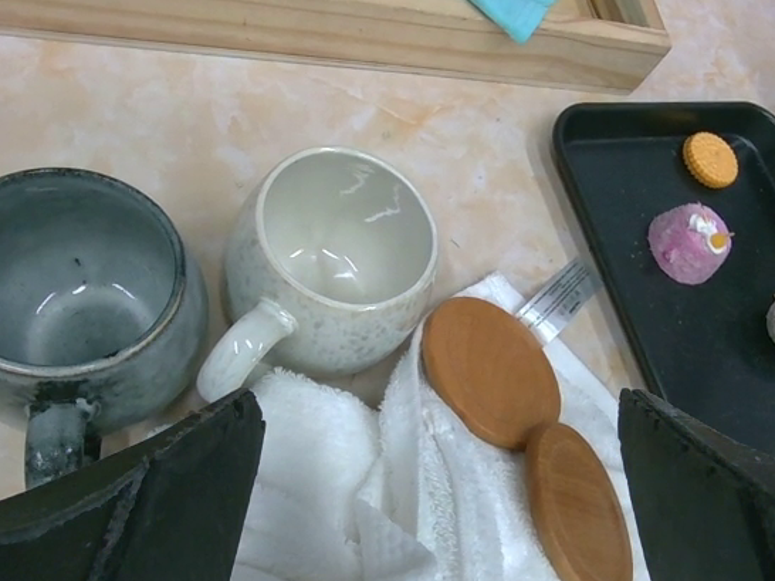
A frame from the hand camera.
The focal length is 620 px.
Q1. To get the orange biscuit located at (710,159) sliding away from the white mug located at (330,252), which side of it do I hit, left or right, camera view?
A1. Left

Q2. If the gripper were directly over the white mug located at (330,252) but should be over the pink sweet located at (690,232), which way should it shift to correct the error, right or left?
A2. Right

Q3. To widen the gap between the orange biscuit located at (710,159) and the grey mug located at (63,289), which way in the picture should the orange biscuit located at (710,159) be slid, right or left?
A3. Right

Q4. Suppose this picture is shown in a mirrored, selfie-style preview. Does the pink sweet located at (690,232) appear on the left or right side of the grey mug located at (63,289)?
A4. Left

